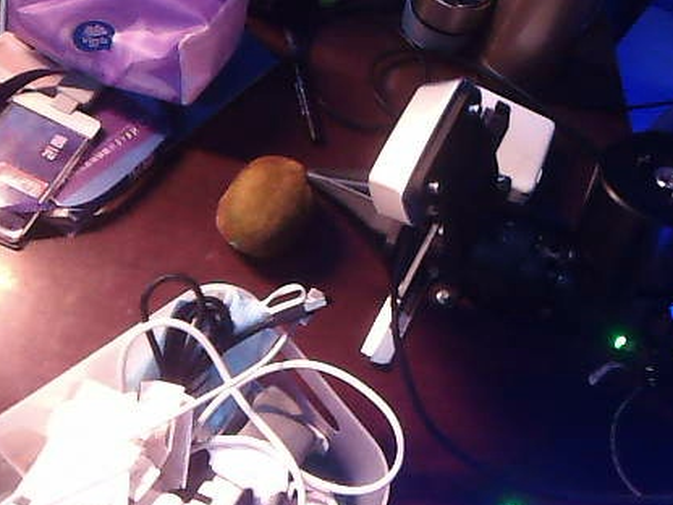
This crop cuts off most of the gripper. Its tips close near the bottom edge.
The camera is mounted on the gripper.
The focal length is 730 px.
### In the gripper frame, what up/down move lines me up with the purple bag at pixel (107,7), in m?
The gripper should go 0.040 m down.

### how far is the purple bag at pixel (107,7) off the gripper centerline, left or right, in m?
Close to 0.145 m to the left.

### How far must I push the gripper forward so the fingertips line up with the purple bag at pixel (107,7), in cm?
Around 42.2 cm forward.

